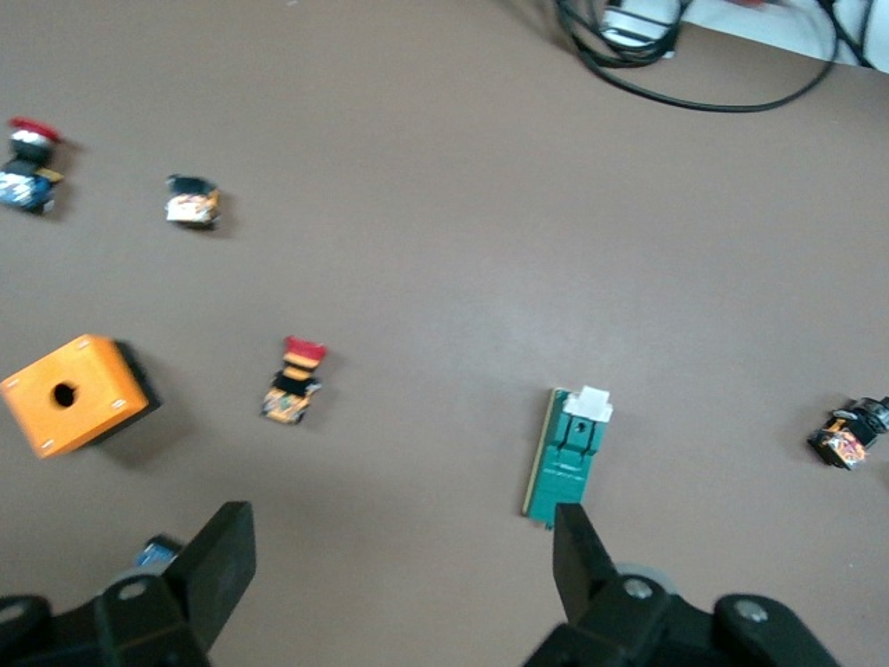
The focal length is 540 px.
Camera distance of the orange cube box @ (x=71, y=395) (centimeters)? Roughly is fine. That's 45 cm.
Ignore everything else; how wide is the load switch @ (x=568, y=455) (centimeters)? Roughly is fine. My estimate is 5 cm.
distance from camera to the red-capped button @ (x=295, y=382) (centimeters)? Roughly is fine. About 48 cm.
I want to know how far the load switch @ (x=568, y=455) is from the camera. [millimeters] Somewhere near 480 mm.
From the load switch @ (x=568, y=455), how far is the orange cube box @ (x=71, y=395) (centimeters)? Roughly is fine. Looks like 43 cm.
